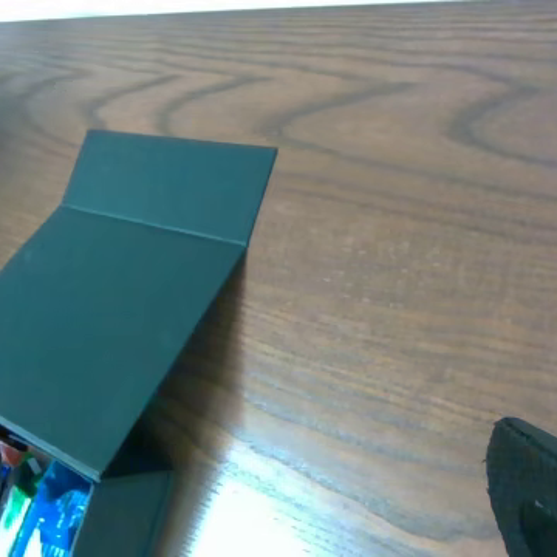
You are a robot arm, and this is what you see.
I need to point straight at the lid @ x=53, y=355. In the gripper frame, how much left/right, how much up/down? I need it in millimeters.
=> left 129, then down 124
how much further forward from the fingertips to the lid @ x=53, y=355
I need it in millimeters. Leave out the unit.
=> 222
